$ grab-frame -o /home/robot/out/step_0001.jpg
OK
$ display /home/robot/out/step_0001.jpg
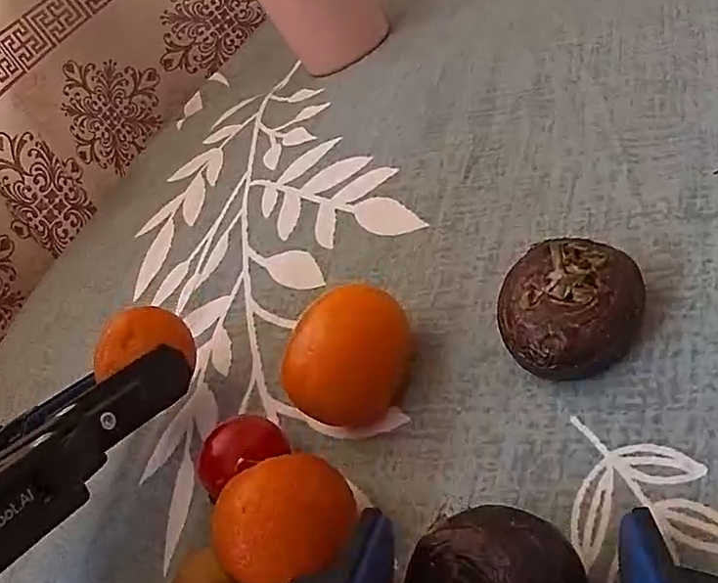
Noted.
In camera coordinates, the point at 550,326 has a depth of 139 millimeters.
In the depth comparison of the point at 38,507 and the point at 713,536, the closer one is the point at 713,536.
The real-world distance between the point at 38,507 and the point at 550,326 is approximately 133 millimeters.
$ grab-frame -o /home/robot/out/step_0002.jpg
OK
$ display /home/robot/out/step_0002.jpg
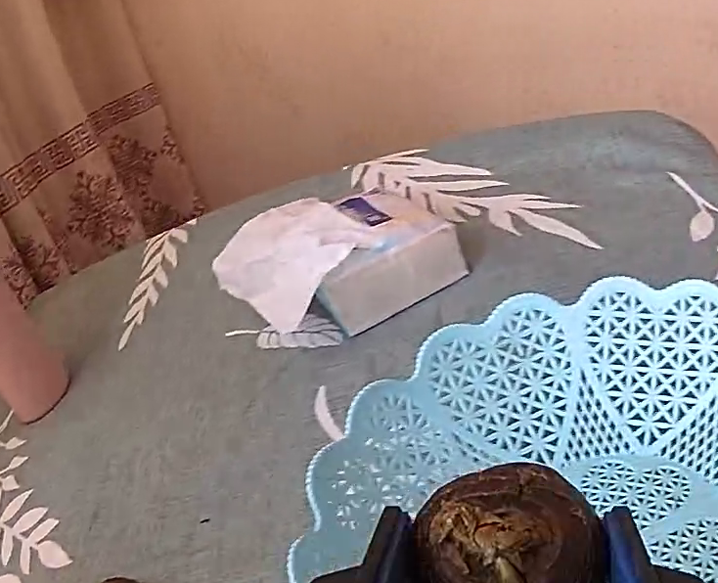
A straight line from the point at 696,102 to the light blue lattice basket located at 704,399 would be 1132 millimeters long.
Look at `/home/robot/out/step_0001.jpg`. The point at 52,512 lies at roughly 128 millimeters from the camera.
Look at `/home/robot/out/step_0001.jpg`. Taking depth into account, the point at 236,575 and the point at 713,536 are 113 millimeters apart.
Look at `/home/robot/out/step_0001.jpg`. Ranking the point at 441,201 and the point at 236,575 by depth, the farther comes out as the point at 441,201.
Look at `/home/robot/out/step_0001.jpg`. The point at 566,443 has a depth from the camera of 135 millimeters.
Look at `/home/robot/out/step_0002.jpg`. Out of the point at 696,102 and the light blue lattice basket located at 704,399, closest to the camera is the light blue lattice basket located at 704,399.
